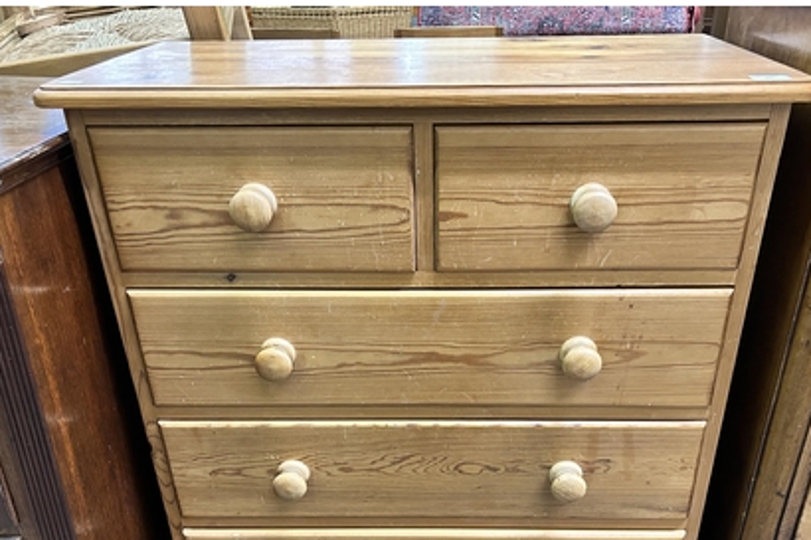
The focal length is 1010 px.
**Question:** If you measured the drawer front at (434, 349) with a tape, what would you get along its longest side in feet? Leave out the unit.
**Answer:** 2.6

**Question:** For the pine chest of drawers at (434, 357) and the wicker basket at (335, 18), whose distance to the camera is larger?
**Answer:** wicker basket

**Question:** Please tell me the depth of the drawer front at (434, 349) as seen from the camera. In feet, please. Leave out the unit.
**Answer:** 4.6

